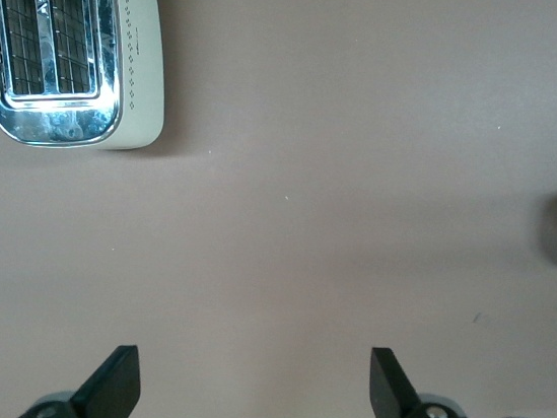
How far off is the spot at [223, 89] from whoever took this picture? 60.6 centimeters.
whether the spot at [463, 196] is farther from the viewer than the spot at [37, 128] Yes.
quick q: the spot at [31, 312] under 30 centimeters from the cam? No.
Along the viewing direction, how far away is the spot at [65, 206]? 63.6 centimeters.
